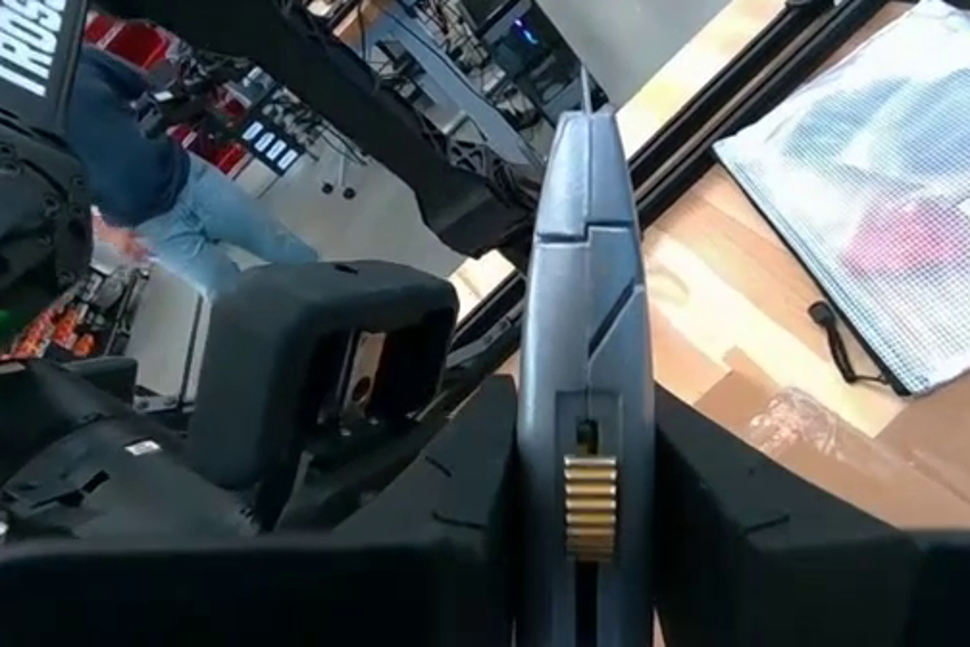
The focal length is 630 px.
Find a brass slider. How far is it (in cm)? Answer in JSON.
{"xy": [576, 503], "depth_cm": 7.4}
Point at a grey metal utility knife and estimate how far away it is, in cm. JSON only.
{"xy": [576, 301], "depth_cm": 8.2}
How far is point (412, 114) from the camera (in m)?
0.458
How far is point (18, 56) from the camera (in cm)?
21.5
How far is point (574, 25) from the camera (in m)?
3.043
